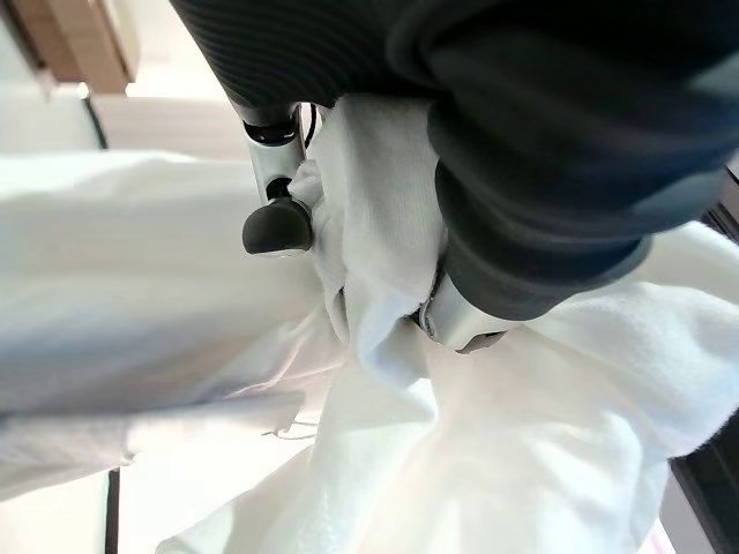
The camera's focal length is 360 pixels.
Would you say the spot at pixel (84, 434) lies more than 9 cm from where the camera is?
Yes.
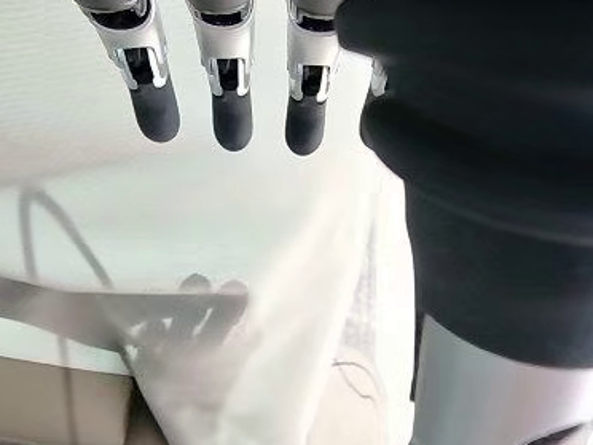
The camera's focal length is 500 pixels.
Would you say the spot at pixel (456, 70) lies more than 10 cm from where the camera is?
No.
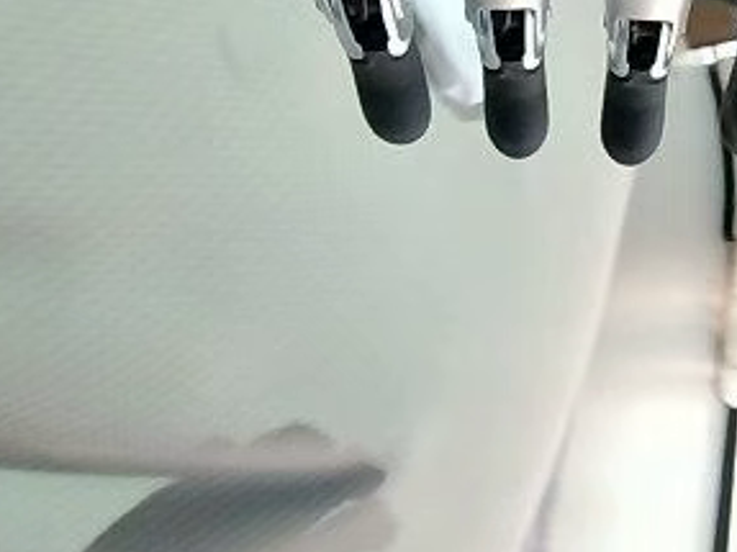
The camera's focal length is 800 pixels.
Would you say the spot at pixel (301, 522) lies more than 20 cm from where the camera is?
Yes.
